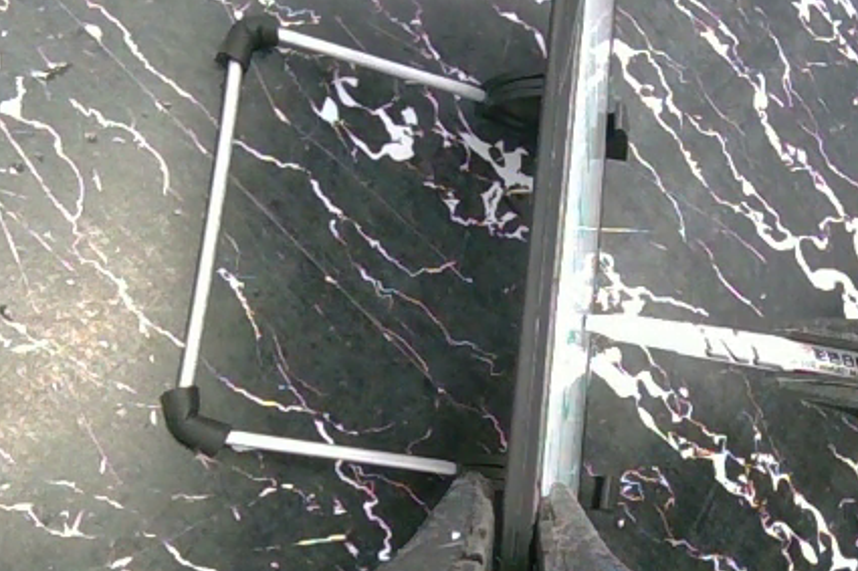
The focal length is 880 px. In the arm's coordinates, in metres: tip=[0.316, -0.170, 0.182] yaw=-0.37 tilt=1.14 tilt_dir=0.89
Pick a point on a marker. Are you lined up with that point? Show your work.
Marker: pixel (721, 344)
Spot straight below the gripper: (234, 519)
Gap right in the picture ≈ 0.110 m
Gap up in the picture ≈ 0.051 m
Picture right, in the arm's axes = (cos(yaw), sin(yaw)) = (cos(-0.37), sin(-0.37)) = (0.932, -0.362)
Picture up, in the arm's axes = (-sin(yaw), cos(yaw)) = (0.362, 0.932)
Move = gap right × picture right + gap up × picture up = 0.110 × (0.932, -0.362) + 0.051 × (0.362, 0.932) = (0.121, 0.008) m
Goal = tip + move = (0.316, -0.170) + (0.121, 0.008) = (0.437, -0.162) m
Distance to move = √(0.121² + 0.008²) = 0.121 m
Lined up (within 0.02 m)? 0.121 ≥ 0.02, so no
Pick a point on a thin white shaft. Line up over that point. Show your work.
Thin white shaft: pixel (293, 39)
Spot straight below the gripper: (234, 519)
Gap right in the picture ≈ 0.012 m
Gap up in the picture ≈ 0.179 m
Picture right, in the arm's axes = (cos(yaw), sin(yaw)) = (cos(-0.37), sin(-0.37)) = (0.932, -0.362)
Picture up, in the arm's axes = (-sin(yaw), cos(yaw)) = (0.362, 0.932)
Move = gap right × picture right + gap up × picture up = 0.012 × (0.932, -0.362) + 0.179 × (0.362, 0.932) = (0.076, 0.162) m
Goal = tip + move = (0.316, -0.170) + (0.076, 0.162) = (0.392, -0.008) m
Distance to move = √(0.076² + 0.162²) = 0.179 m
Lined up before the move (within 0.02 m)? 0.179 ≥ 0.02, so no
